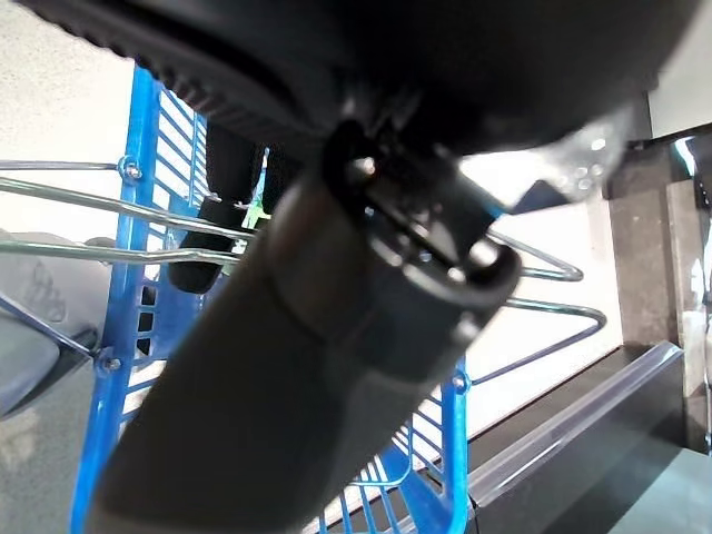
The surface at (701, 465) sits 34.2 in from the camera.
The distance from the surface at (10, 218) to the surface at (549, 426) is 38.4 in.
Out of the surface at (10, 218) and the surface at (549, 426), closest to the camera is the surface at (10, 218).
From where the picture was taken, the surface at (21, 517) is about 15.6 in away.
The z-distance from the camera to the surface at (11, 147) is 16.0 in.
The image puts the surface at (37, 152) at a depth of 16.8 in.
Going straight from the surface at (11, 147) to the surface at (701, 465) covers 62.2 in.
